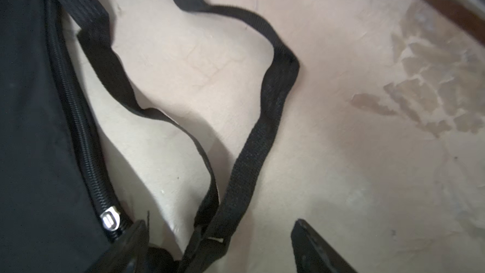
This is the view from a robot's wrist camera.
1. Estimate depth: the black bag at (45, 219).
0.116 m
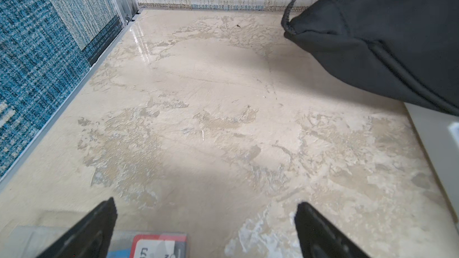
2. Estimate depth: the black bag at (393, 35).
0.108 m
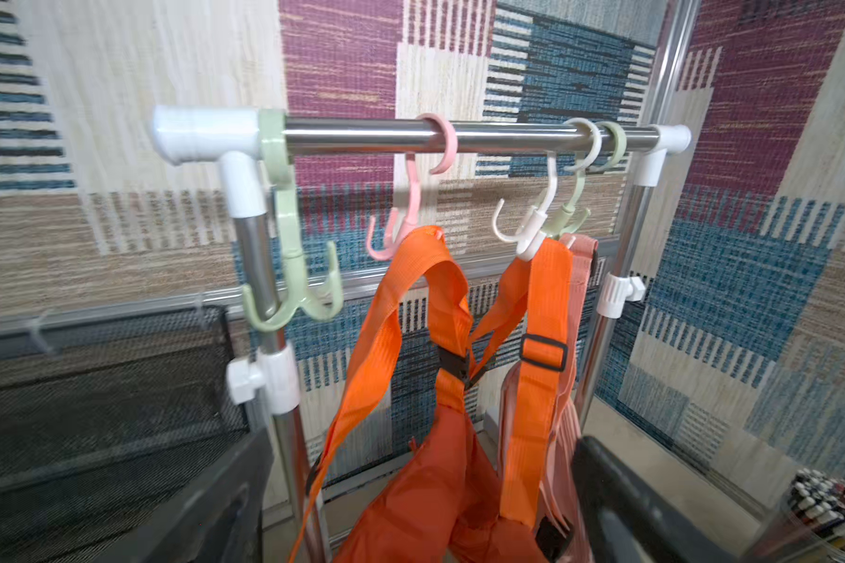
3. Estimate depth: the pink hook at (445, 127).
0.218 m
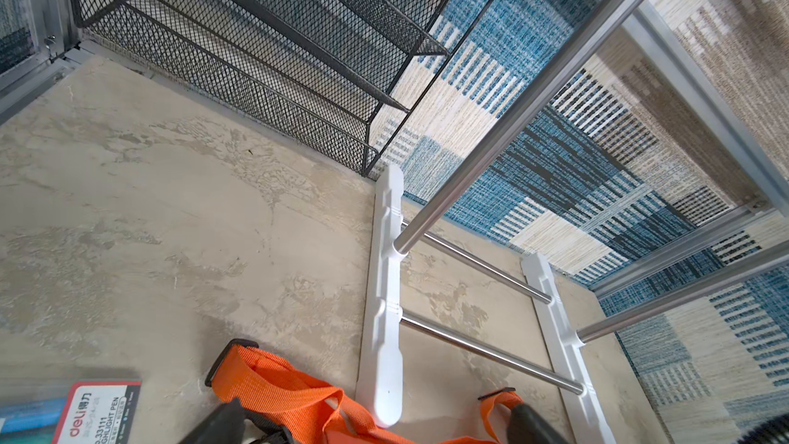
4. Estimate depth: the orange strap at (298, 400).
0.240 m
